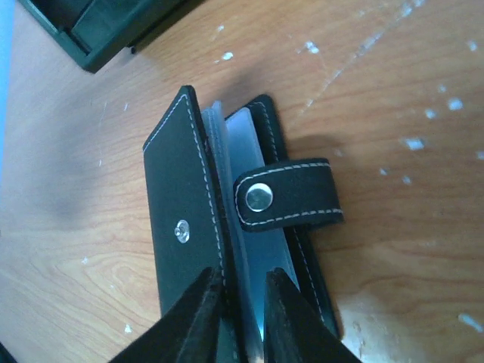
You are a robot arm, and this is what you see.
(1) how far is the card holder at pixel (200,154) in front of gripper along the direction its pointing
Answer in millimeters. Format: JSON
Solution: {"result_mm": 24}
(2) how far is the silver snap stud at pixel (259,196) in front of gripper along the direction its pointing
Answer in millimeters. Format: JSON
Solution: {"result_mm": 14}
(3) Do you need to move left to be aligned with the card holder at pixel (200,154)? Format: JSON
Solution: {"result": true}
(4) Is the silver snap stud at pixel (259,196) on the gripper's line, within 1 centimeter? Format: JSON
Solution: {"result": false}
